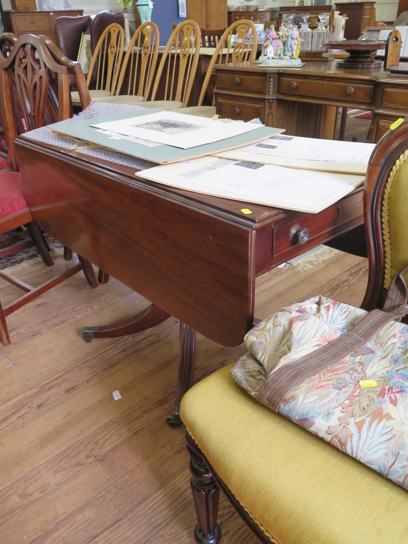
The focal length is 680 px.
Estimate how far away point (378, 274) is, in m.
2.267
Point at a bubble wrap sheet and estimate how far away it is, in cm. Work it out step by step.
Location: (96, 151)
Opposite edges: (21, 135), (259, 123)
Size in pixels = sqrt((259 - 21)**2 + (135 - 123)**2) = 238 px
True size ~ 91.8 cm
Depth = focal length * true size / size in pixels = 680 * 91.8 / 238 = 262.3 cm
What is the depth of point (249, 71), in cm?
391.7
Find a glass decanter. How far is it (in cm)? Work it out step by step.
Location: (320, 34)
Opposite edges: (317, 50), (324, 12)
Size in pixels = sqrt((324 - 317)**2 + (50 - 12)**2) = 39 px
True size ~ 23.4 cm
Depth = focal length * true size / size in pixels = 680 * 23.4 / 39 = 408.0 cm
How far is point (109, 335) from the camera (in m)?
2.947
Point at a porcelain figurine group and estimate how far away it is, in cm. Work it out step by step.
Location: (282, 42)
Opposite edges: (265, 51), (298, 34)
Size in pixels = sqrt((298 - 265)**2 + (51 - 34)**2) = 37 px
True size ~ 21.4 cm
Depth = focal length * true size / size in pixels = 680 * 21.4 / 37 = 393.3 cm
